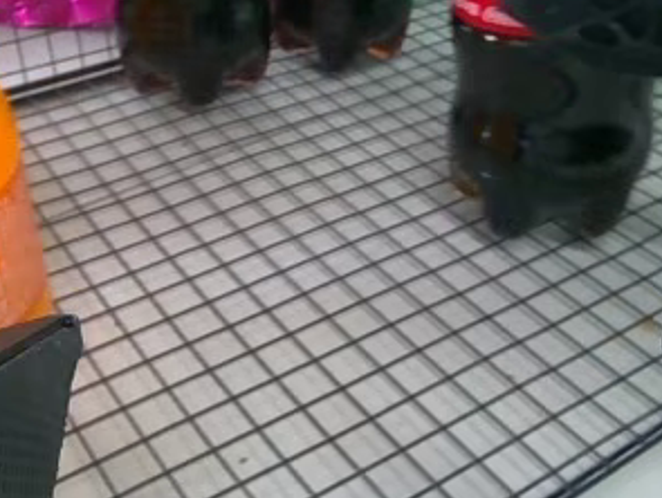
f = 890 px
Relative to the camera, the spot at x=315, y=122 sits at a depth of 35 cm.
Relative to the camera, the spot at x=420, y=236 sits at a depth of 29 cm.
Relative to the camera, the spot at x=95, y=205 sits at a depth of 30 cm.
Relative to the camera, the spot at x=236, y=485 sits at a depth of 21 cm.
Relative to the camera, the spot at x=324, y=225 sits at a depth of 29 cm.
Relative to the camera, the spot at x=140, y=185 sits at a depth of 31 cm.
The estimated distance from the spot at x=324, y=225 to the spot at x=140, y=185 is 7 cm.
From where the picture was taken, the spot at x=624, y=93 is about 25 cm away.
